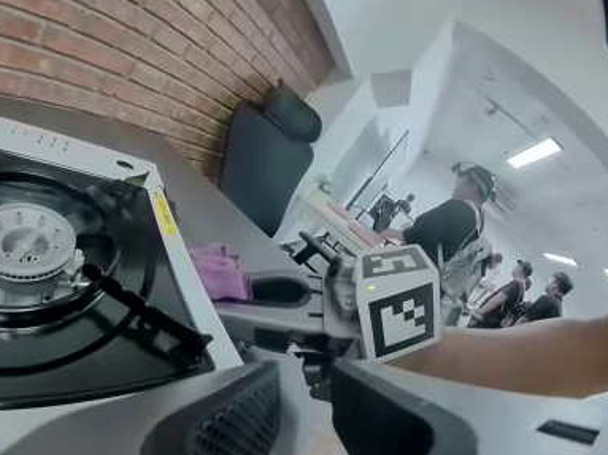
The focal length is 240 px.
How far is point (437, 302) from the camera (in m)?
0.165
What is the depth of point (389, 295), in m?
0.160
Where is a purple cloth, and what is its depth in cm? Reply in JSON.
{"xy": [221, 275], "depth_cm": 19.0}
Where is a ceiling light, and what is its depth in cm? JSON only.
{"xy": [516, 159], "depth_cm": 269.0}
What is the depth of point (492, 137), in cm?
291.0
